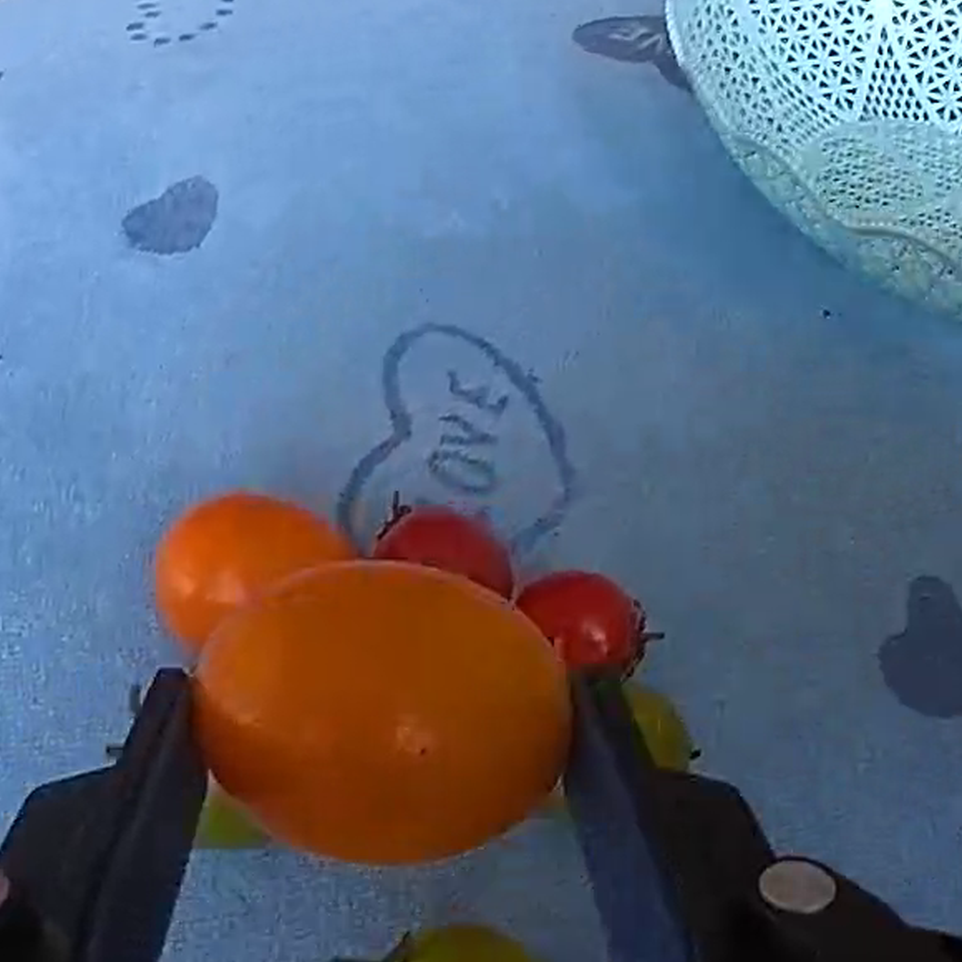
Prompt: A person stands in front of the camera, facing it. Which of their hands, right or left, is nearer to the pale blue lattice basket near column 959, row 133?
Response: left

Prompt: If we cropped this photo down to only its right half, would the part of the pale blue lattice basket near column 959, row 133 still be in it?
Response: yes

